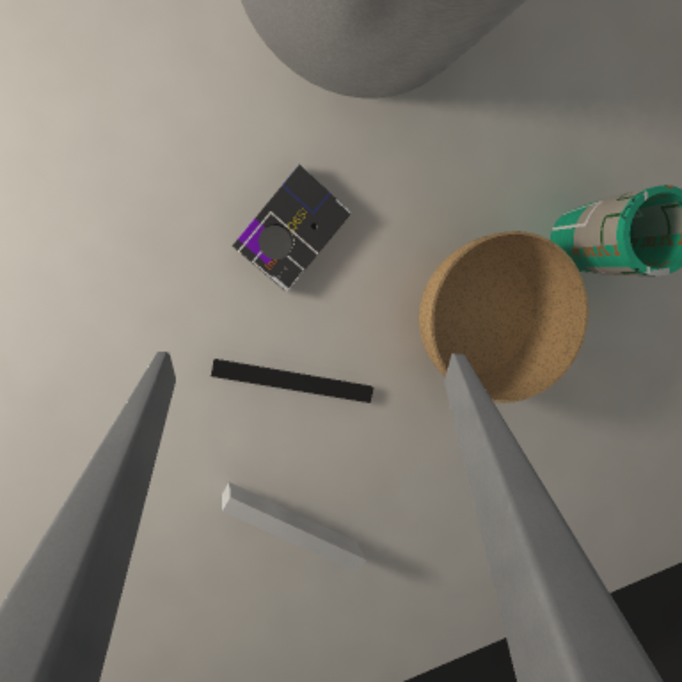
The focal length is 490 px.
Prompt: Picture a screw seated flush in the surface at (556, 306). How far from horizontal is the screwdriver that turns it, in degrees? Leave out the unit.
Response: 17

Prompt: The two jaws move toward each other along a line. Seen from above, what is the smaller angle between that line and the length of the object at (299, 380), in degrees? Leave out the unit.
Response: 12

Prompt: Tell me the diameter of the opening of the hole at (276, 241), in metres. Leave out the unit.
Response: 0.022

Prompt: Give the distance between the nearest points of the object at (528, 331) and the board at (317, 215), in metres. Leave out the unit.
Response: 0.064

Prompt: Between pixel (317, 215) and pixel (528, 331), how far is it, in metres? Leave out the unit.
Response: 0.171

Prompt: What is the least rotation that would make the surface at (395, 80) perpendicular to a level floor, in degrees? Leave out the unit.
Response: 2

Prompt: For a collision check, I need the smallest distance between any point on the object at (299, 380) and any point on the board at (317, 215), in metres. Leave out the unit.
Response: 0.052

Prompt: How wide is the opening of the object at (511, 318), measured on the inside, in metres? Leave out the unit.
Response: 0.102

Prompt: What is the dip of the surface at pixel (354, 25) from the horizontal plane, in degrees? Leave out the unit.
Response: 89

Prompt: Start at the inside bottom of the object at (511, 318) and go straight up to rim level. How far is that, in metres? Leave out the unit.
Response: 0.038

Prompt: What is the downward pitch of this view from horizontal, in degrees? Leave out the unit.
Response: 74

